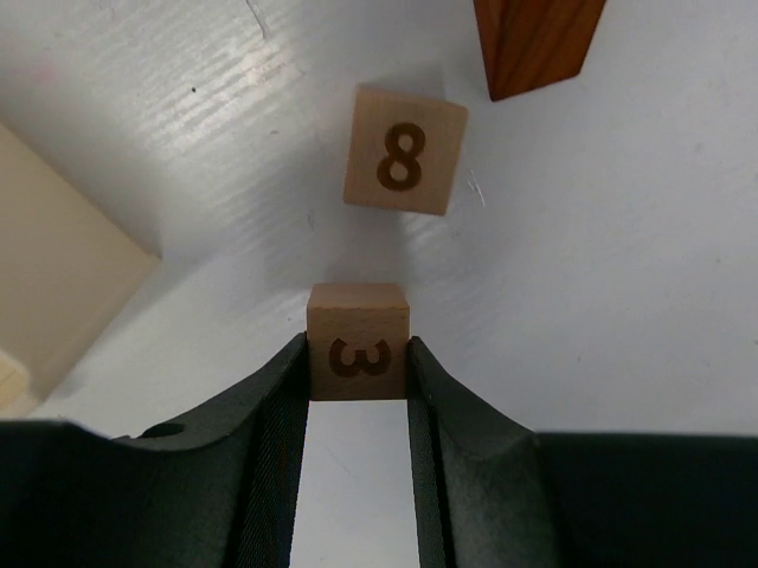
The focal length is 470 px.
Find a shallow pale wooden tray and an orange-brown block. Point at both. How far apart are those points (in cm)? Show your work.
Shallow pale wooden tray: at (59, 295), depth ~ 11.6 cm
Orange-brown block: at (538, 40), depth ~ 12.5 cm
Offset across the image ~ 14.2 cm
Depth offset = 12.5 - 11.6 = 0.9 cm
Total distance = sqrt(offset across the image**2 + depth offset**2) = sqrt(14.2**2 + 0.9**2) = 14.2 cm
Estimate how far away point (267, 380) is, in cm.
10.2
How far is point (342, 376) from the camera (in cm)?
14.0
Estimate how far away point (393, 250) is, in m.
0.166
